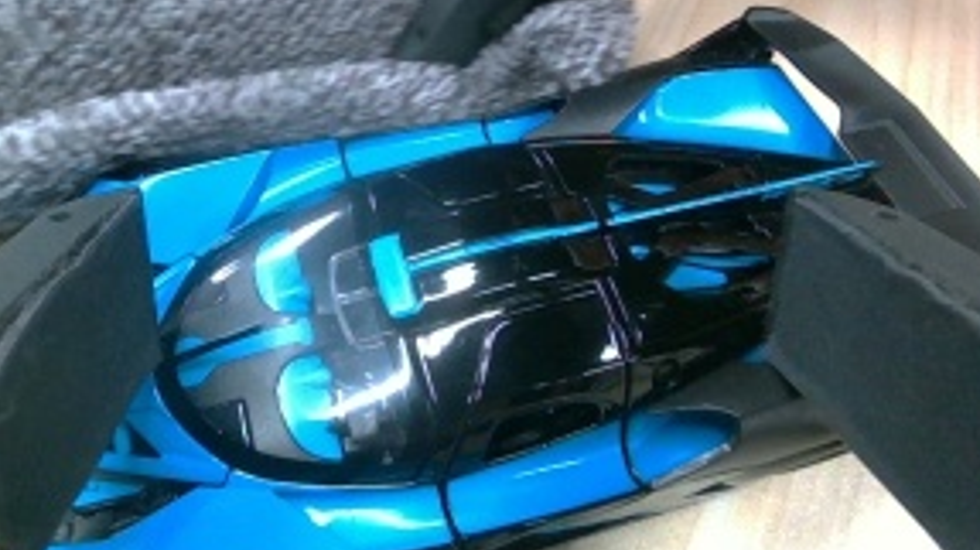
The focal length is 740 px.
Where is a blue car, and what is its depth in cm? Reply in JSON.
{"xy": [466, 377], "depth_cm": 9.2}
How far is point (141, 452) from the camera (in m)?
0.09
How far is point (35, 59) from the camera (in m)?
0.11
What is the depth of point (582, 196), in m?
0.10
